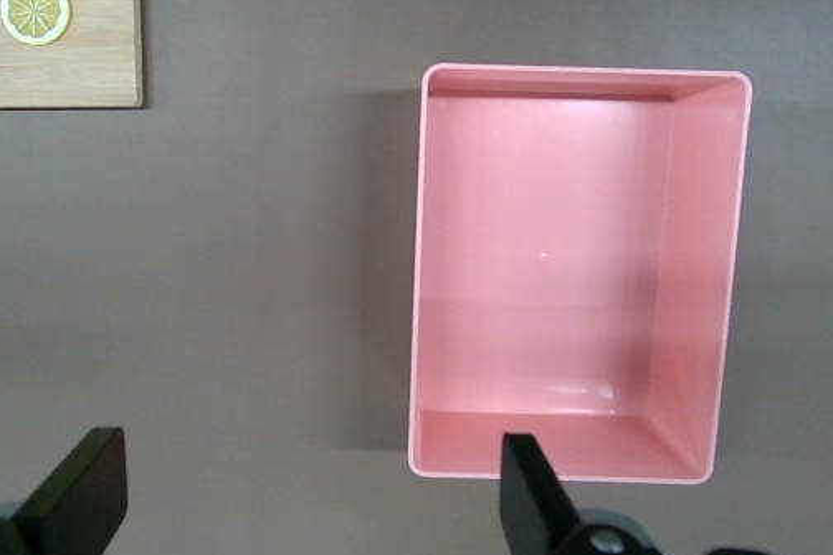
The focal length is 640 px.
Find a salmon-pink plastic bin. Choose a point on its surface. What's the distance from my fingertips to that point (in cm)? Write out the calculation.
Where the fingertips would meet: pixel (319, 445), depth ≈ 16.4 cm
Salmon-pink plastic bin: pixel (575, 268), depth ≈ 58.3 cm
Ahead = object depth - fingertip depth = 58.3 - 16.4 = 41.9 cm
Right of the fingertips ≈ 20.7 cm
Down from the fingertips ≈ -0.9 cm
Distance = sqrt(ahead^2 + right^2 + down^2) = sqrt(41.9^2 + 20.7^2 + (-0.9)^2) = 46.7 cm
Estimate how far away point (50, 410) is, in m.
0.609
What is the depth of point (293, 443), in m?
0.609
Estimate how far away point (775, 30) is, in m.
0.553
